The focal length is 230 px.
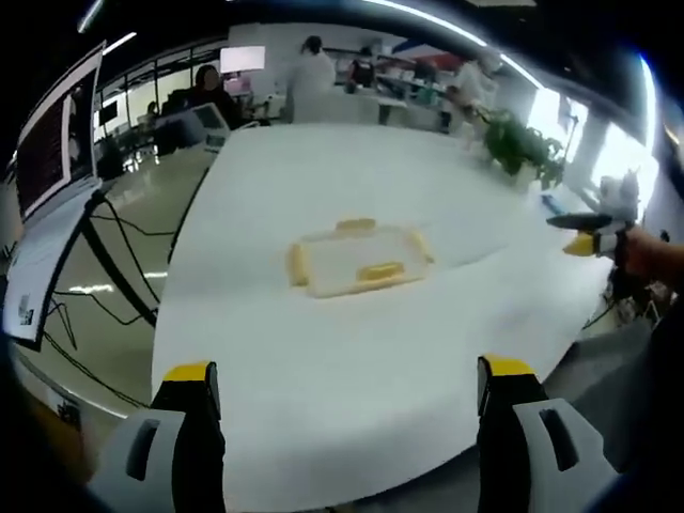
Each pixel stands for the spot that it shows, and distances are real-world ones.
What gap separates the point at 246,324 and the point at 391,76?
543.9cm

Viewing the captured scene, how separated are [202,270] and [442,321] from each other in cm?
33.0

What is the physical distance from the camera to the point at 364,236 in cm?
35.5

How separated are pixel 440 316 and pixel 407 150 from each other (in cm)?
67.5

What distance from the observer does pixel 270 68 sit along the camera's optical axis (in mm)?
2478

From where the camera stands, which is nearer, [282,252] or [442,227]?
[282,252]

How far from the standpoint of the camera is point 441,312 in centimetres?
26.7

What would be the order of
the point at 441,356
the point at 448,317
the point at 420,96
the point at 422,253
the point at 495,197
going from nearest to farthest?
the point at 441,356, the point at 448,317, the point at 422,253, the point at 495,197, the point at 420,96

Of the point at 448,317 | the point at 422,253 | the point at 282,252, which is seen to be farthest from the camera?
the point at 422,253

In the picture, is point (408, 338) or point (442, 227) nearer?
point (408, 338)

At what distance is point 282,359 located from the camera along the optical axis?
208mm

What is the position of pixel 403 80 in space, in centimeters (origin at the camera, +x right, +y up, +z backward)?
(121.3, 387.2, -376.6)

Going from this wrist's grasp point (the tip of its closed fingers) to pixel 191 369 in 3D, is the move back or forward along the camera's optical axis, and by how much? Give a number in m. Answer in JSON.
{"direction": "back", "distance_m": 0.046}

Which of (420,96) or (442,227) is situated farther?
(420,96)

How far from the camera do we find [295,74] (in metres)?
1.71

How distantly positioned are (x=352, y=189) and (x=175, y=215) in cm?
209.4

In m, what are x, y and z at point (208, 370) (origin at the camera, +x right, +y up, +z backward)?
(-0.065, -0.053, -0.082)

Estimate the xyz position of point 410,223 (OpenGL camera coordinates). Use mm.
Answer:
(113, 60, -397)

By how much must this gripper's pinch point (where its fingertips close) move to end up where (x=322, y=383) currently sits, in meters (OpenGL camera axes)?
(-0.023, -0.072, -0.071)

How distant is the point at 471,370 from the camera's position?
210 mm

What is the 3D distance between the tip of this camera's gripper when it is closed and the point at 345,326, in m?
0.12

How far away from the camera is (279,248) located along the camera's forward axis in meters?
0.32

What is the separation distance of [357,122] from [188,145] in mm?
3467

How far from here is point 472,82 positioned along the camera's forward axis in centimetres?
110.8

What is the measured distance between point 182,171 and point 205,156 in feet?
1.64

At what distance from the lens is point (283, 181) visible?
46.9 centimetres

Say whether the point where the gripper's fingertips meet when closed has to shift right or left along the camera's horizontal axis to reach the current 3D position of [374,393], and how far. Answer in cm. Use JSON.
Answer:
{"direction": "right", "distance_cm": 2.8}
